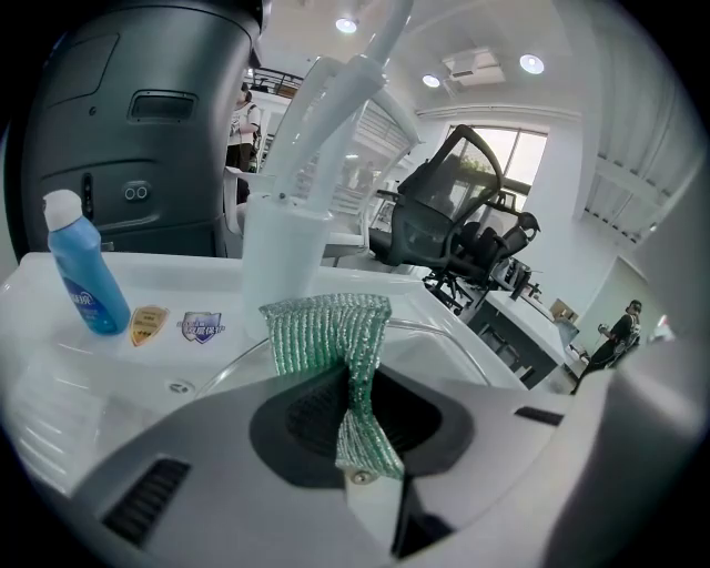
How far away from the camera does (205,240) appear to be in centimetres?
31.8

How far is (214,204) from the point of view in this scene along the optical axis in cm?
31.1

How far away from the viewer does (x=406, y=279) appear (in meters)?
0.295

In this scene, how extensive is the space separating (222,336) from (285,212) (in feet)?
0.386

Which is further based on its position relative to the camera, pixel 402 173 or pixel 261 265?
pixel 402 173

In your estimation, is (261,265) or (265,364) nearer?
(261,265)

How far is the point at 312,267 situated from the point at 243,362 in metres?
0.094

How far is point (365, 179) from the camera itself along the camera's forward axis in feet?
1.824

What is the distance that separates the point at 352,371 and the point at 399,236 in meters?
0.622

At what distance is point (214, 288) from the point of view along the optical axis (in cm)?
14.3

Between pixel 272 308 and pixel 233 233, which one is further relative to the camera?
pixel 233 233

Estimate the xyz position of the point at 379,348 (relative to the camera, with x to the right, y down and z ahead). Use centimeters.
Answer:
(1.4, 4.0, 9.5)

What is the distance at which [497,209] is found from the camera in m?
1.102

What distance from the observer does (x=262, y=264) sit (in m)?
0.091

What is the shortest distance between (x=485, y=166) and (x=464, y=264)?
62.2 centimetres

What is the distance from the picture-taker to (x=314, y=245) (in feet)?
0.326

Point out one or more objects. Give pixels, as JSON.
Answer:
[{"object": "blue bottle", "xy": [90, 277]}, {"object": "green mesh scrub cloth", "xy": [333, 332]}]

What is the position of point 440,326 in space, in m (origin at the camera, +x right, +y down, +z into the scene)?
(0.128, 0.069, 0.231)
